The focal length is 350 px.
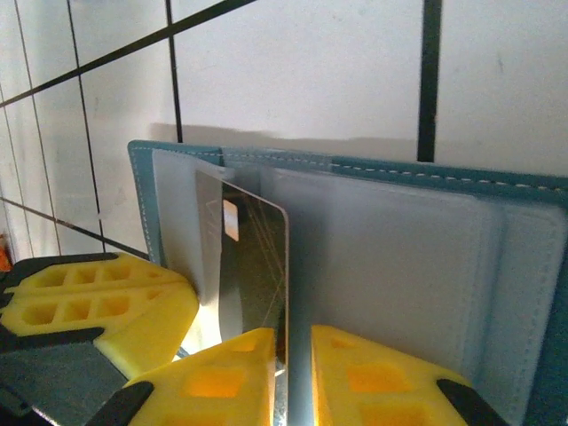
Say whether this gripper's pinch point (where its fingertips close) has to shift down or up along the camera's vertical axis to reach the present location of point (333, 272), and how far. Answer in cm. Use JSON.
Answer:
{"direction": "up", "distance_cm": 2.0}

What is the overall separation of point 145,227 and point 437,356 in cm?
13.4

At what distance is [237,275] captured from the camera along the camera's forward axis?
11.6 cm

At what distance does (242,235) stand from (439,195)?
0.059m

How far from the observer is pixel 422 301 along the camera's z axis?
0.078 metres

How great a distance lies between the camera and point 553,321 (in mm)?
65

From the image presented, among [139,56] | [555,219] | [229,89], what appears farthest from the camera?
[139,56]

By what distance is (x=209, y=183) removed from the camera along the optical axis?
11.7cm

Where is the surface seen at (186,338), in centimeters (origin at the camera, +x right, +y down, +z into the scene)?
(-4.5, 5.6, 16.2)

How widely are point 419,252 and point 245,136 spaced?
0.222 feet

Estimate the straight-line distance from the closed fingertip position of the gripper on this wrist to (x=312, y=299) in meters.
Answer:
0.014

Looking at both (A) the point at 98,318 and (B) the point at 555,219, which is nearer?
(B) the point at 555,219

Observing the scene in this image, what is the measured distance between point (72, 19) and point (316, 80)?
17.5 cm

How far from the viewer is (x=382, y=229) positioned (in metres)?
0.081

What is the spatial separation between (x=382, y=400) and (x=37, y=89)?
12.01 inches

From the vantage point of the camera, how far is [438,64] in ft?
0.240

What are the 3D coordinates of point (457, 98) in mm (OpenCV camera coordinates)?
(36, -24, 72)

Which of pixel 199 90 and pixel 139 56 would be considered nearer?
pixel 199 90

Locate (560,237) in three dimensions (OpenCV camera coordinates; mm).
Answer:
(48, 4, 61)

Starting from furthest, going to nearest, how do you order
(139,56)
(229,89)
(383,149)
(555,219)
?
(139,56)
(229,89)
(383,149)
(555,219)

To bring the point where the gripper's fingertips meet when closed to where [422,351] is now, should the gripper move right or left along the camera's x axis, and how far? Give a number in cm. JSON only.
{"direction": "right", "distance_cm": 3.0}

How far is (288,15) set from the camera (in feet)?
0.315

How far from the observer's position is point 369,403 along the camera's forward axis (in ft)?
0.190

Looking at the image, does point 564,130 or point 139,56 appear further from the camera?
point 139,56

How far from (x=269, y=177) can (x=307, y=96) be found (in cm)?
2.6

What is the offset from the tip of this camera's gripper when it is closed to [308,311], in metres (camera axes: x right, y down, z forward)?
(0.005, -0.007, 0.008)

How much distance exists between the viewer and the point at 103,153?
19.7 cm
